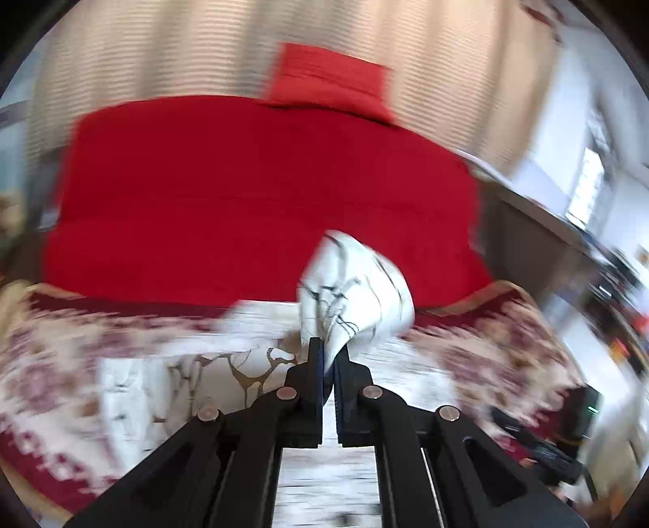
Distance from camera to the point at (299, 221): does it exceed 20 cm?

yes

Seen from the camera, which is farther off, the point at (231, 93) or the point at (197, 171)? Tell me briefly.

The point at (231, 93), I'd say.

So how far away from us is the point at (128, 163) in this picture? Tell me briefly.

41.6 cm.

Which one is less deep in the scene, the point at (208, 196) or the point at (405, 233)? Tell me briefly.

The point at (208, 196), I think.

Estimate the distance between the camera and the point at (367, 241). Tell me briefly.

58.5 cm from the camera.

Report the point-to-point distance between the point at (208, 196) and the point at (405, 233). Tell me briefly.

Looks like 48.6 cm.

